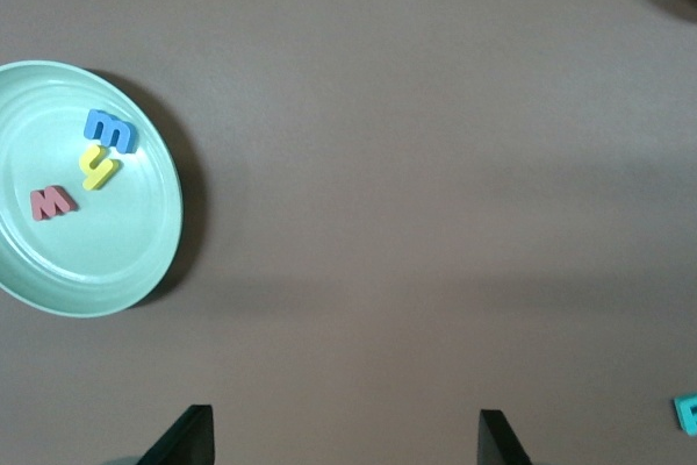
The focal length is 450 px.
To put the small blue letter at (695,407) where the green plate at (91,260) is, should it go right or left in the photo?
Left.
Up or down in the image: which way must the small blue letter at (695,407) move to reach the green plate at (91,260)?
Up.
